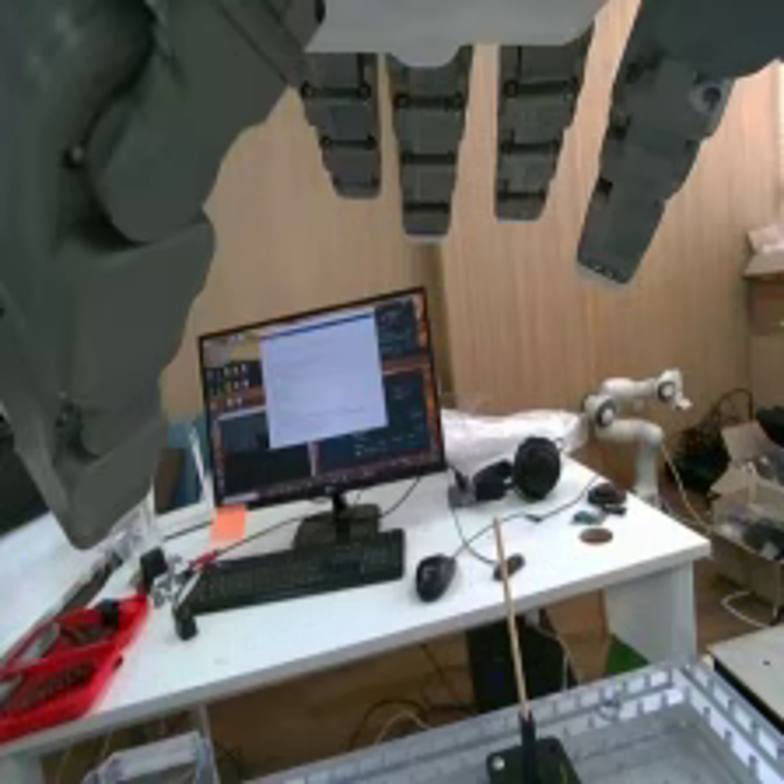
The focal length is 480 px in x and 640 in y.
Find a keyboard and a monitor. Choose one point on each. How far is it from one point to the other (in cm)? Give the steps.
Keyboard: pixel (316, 568), depth: about 95.1 cm
Monitor: pixel (334, 400), depth: about 110.2 cm
Offset across the image: about 24.9 cm
Depth offset = 110.2 - 95.1 = 15.1 cm
Total distance = sqrt(offset across the image^2 + depth offset^2) = sqrt(24.9^2 + 15.1^2) = 29.1 cm
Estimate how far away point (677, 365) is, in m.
2.920
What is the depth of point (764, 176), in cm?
292.7
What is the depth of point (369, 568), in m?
0.914
